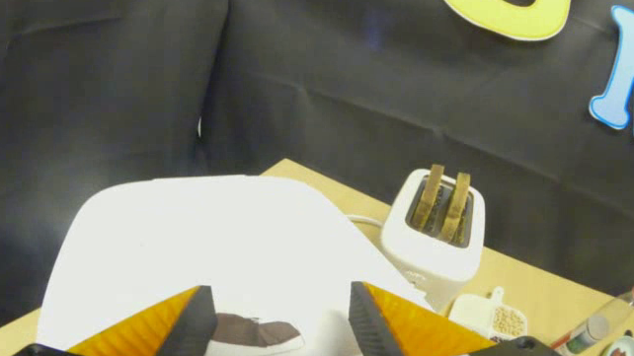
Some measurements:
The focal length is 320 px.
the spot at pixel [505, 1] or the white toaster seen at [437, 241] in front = white toaster seen at [437, 241]
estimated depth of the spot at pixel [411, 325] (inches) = 4
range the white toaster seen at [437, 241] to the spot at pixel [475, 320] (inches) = 10
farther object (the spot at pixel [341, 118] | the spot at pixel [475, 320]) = spot at pixel [341, 118]
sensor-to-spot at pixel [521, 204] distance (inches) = 26
